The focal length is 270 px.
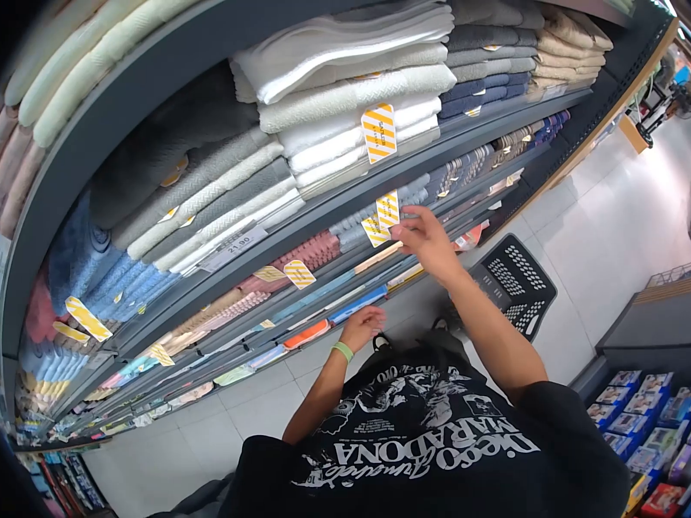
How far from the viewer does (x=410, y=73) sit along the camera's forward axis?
20.8 centimetres

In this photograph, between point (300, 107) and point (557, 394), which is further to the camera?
point (557, 394)

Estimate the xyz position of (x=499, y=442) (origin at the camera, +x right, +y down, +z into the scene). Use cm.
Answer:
(15.9, 19.9, 19.7)

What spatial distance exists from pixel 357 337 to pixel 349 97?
1.438 feet

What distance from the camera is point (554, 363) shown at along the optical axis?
1.18m

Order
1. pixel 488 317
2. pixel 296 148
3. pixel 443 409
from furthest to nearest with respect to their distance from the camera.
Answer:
pixel 488 317, pixel 443 409, pixel 296 148

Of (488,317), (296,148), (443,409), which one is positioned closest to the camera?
(296,148)

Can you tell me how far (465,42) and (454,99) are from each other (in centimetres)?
9.0

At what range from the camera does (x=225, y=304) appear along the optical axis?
468mm

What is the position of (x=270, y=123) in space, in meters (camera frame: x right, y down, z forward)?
(-0.063, -0.109, 0.191)

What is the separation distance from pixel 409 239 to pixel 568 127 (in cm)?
66.1

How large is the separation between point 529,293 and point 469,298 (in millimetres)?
1011

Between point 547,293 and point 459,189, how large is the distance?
787 mm

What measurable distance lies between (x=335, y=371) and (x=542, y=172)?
2.982ft

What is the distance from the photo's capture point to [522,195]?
90.1 cm

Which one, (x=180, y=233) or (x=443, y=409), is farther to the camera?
(x=443, y=409)

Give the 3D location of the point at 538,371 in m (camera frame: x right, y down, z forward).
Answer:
(0.294, 0.176, 0.302)

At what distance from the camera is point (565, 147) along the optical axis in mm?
563

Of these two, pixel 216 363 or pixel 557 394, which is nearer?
pixel 557 394

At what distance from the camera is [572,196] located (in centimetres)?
135.5

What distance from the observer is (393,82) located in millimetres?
209

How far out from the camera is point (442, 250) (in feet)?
1.26

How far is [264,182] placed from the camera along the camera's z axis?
0.861 ft
